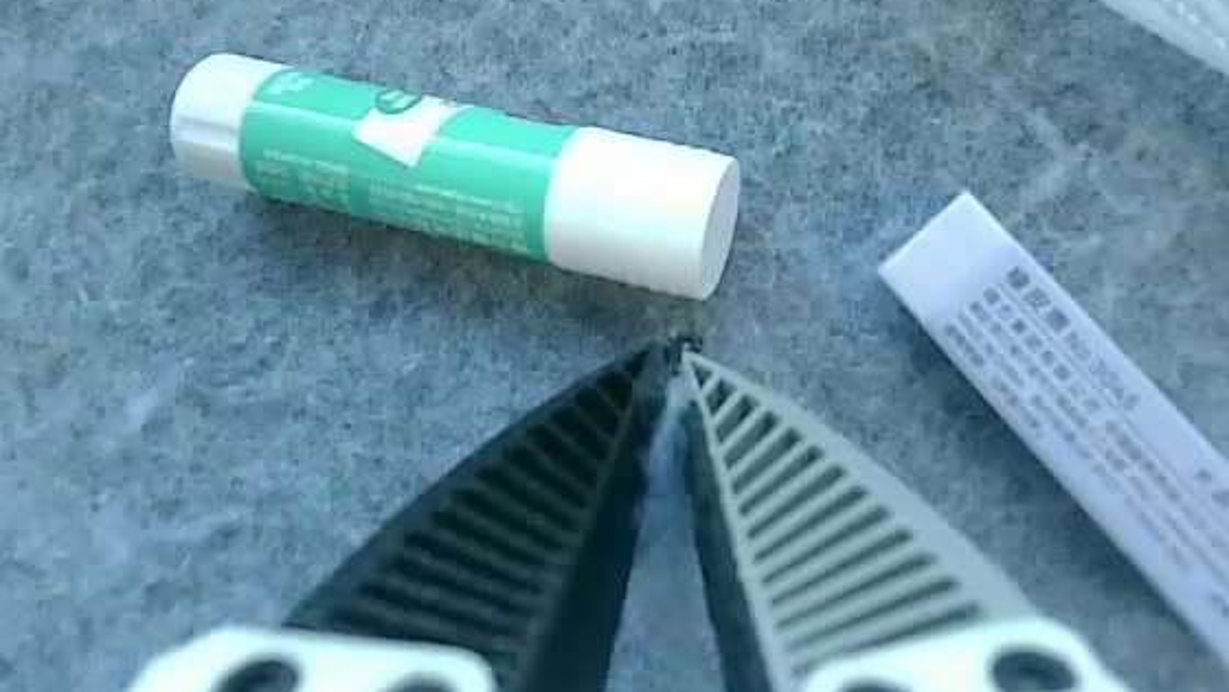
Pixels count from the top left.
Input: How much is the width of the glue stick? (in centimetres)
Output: 2.0
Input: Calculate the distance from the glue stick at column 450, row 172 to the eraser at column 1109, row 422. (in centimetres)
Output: 9.4
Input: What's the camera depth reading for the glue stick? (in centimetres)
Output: 14.2
